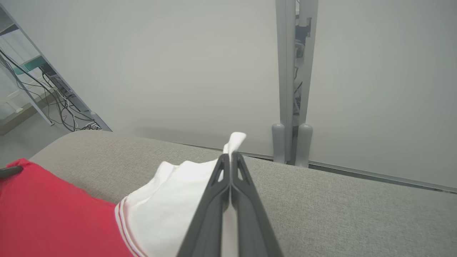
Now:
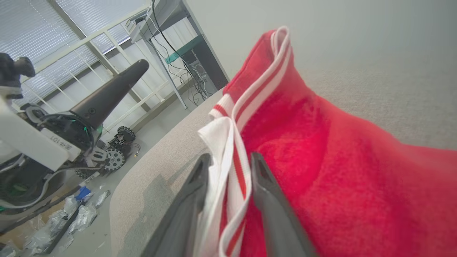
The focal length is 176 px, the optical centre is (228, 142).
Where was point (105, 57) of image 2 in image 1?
out of view
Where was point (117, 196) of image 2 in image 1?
out of view
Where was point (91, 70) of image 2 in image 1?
out of view
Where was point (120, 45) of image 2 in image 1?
out of view
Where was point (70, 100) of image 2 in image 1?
out of view
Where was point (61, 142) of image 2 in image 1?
out of view
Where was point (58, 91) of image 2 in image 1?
out of view
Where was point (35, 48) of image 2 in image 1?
out of view
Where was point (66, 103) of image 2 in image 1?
out of view
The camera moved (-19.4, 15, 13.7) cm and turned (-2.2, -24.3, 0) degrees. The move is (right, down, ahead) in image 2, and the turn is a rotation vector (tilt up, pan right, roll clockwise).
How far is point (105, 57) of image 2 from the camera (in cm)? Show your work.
Match in image 1: out of view, so can't triangulate
Estimated depth ≈ 208.3 cm
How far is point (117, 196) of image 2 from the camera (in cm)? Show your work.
Match in image 1: out of view, so can't triangulate
Estimated depth ≈ 36.3 cm
